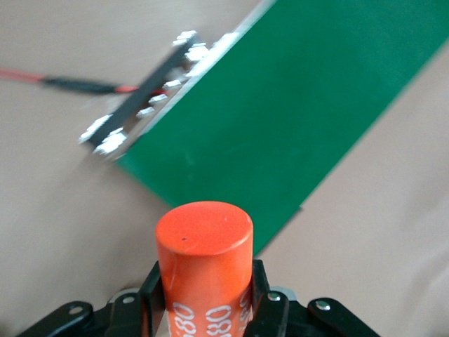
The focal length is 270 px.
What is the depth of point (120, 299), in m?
0.12
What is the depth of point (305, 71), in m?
0.23
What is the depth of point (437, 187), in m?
0.42
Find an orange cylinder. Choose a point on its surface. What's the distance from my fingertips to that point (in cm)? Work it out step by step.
Where the fingertips would meet: at (209, 274), depth ≈ 16.4 cm
Orange cylinder: at (203, 236), depth ≈ 11.7 cm
Forward = object depth - fingertip depth = 11.7 - 16.4 = -4.7 cm
Right of the fingertips ≈ 0.0 cm
Down from the fingertips ≈ -3.4 cm
Distance = √(forward² + right² + down²) = √((-4.7)² + 0.0² + (-3.4)²) = 5.8 cm
